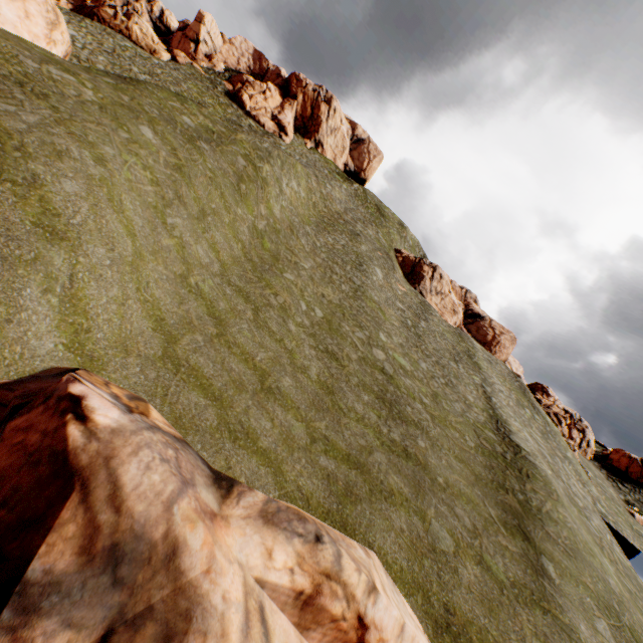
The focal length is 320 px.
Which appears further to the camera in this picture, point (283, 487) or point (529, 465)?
point (529, 465)

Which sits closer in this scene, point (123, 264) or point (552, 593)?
point (123, 264)

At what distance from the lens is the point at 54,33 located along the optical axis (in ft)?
66.9

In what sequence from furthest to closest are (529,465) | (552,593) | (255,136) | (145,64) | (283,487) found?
(255,136) > (145,64) > (529,465) > (552,593) > (283,487)

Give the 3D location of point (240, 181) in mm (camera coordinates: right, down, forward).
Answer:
(-6207, -10755, 24672)

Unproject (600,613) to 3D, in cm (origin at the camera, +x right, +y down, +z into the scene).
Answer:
(1263, 1322, 1456)

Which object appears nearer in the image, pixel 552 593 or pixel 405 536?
pixel 405 536

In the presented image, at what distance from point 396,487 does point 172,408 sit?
995cm

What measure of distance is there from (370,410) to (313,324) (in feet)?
22.8

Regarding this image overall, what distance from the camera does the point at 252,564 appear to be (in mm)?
6156

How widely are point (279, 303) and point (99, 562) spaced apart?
1651cm

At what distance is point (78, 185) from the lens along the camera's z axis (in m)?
10.7

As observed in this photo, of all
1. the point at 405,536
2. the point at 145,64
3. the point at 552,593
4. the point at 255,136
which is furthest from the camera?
the point at 255,136

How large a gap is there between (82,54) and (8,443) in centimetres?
4565

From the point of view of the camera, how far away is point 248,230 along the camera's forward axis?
2302 cm

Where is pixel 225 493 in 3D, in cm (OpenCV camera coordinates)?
(-210, 377, 704)

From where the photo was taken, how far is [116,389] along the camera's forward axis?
7426 mm

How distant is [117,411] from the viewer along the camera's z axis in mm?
5602

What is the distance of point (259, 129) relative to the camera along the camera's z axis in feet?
177

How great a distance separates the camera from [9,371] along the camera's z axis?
23.8 feet

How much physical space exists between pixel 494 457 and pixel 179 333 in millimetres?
21211

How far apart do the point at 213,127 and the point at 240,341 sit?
20.7m

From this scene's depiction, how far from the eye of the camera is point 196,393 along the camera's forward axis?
11031 millimetres
